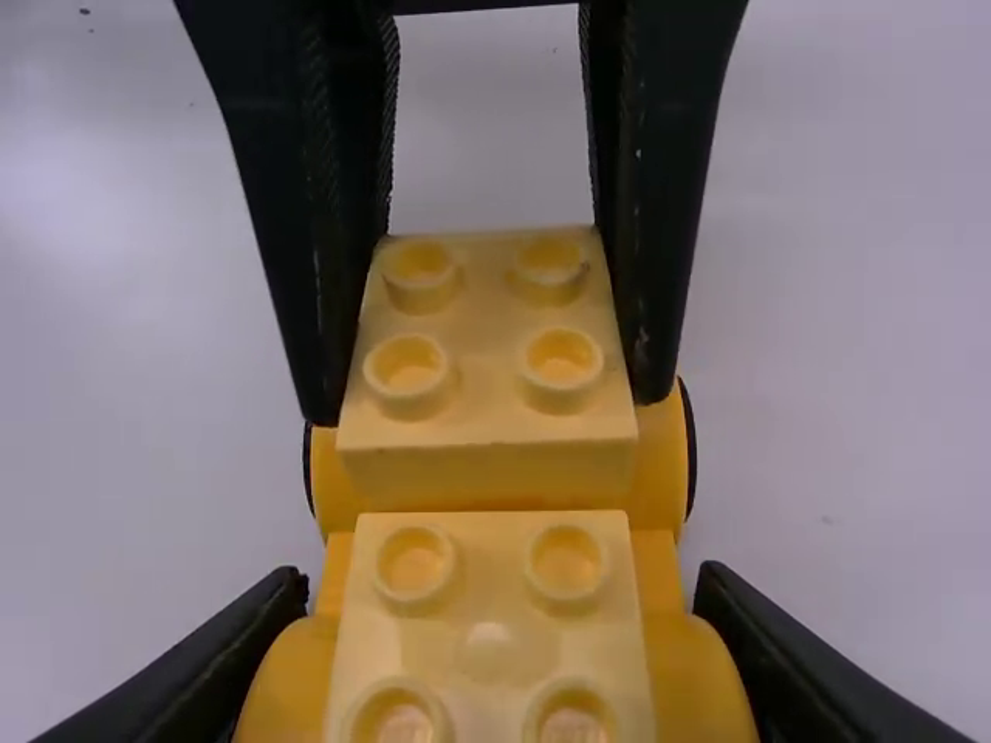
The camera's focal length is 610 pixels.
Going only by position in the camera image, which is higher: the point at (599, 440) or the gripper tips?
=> The point at (599, 440).
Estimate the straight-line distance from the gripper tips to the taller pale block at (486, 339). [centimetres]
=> About 4.6 centimetres.
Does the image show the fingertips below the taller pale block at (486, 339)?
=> Yes.
